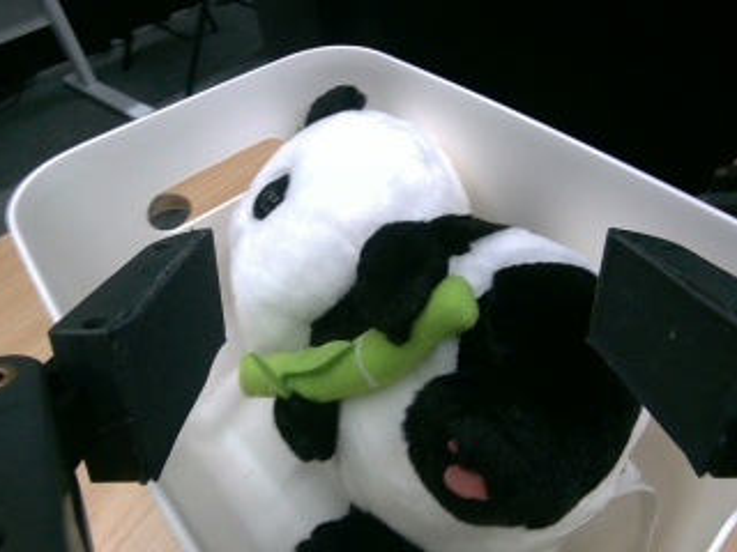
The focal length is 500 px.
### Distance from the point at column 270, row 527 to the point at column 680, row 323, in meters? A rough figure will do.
That's roughly 0.23 m.

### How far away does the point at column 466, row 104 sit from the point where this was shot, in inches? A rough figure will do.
I'd estimate 9 in.

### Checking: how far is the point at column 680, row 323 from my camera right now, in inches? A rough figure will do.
3 in.

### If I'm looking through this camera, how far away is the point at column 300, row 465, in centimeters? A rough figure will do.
It's 27 cm away.

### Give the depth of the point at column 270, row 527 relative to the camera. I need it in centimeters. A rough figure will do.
That's 25 cm.

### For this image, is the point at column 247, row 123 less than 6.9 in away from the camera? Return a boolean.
False

